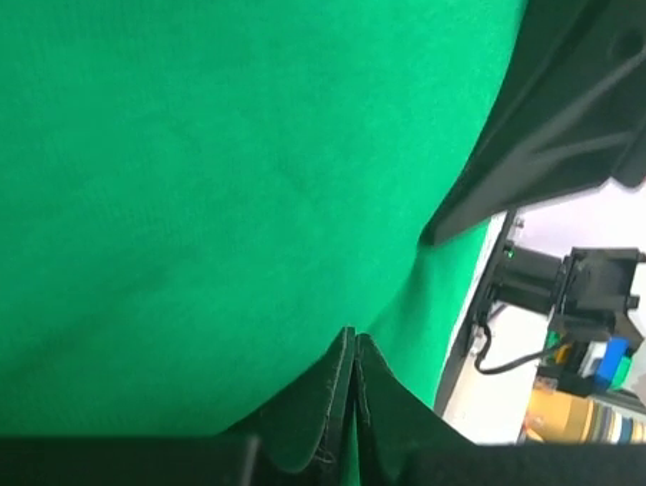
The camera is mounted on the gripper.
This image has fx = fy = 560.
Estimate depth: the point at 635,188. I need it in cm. 20.5 centimeters
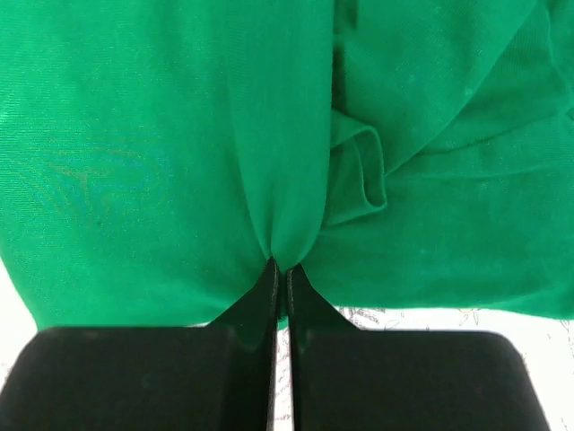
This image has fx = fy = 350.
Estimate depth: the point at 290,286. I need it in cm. 11.0 centimeters
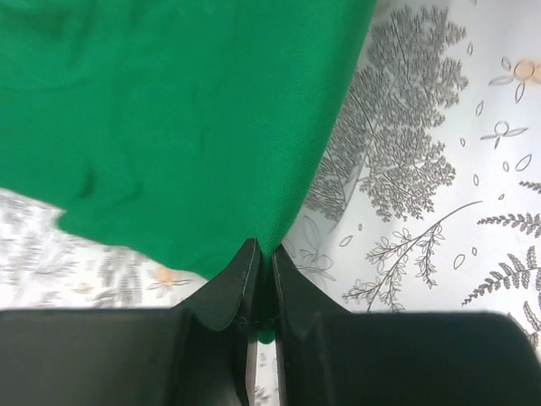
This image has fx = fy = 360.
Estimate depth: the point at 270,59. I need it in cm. 19.5 centimeters
